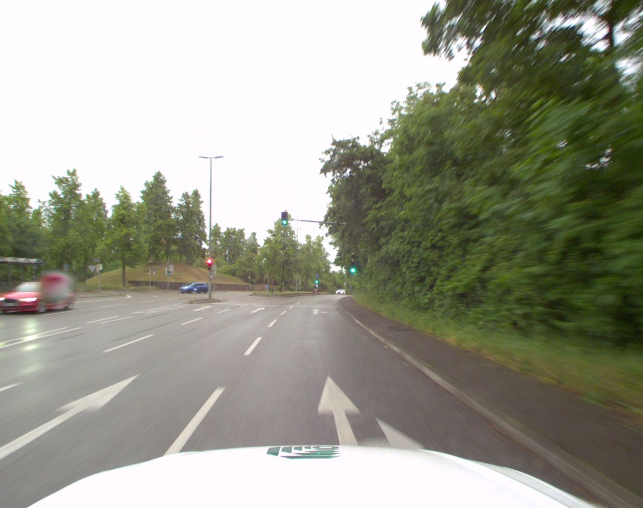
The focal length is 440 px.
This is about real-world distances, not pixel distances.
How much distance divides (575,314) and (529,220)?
1.74m

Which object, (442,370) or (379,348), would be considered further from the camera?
(379,348)

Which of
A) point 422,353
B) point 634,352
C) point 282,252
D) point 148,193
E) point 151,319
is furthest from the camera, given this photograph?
point 148,193

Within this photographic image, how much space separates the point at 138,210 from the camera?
58.1 meters

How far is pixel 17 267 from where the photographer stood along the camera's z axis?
40.6 m

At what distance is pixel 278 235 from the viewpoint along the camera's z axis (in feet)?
185

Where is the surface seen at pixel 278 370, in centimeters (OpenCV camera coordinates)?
(-76, 199, 744)

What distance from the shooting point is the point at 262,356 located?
893cm

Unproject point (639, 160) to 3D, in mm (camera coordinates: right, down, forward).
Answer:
(5336, -1534, 7869)

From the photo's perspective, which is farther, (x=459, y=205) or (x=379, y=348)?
(x=459, y=205)

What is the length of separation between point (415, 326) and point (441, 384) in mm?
7383

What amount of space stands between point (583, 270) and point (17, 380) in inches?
355

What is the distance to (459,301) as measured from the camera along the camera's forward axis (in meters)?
12.6

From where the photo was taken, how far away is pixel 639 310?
648 cm

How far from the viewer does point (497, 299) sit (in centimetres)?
952

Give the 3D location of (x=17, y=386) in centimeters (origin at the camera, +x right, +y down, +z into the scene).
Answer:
(-448, 192, 613)

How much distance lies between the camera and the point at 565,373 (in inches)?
238

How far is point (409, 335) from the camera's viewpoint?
11907 millimetres

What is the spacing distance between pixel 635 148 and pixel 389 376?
5027 mm

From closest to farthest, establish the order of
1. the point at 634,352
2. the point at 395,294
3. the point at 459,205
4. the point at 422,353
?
1. the point at 634,352
2. the point at 422,353
3. the point at 459,205
4. the point at 395,294

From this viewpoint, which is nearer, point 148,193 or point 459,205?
point 459,205

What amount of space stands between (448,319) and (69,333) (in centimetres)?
1074

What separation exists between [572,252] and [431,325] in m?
5.62
